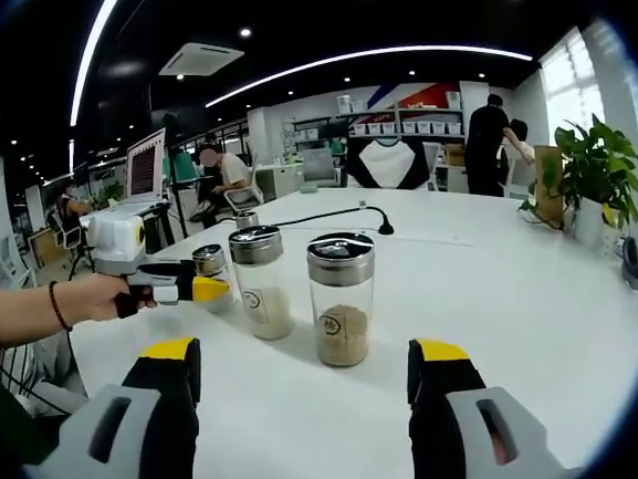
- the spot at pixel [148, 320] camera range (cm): 26.8
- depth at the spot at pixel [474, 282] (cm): 30.0
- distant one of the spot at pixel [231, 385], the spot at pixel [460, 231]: spot at pixel [460, 231]
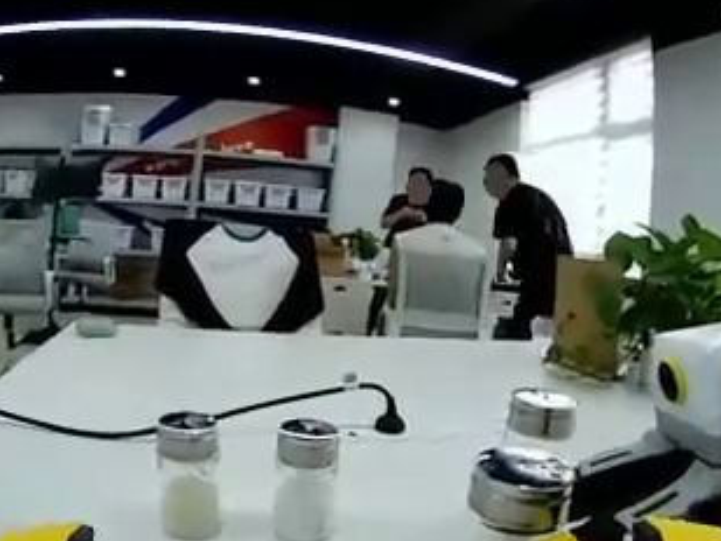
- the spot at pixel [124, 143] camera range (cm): 460.8
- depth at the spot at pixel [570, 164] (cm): 353.3
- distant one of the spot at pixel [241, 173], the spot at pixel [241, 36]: spot at pixel [241, 173]
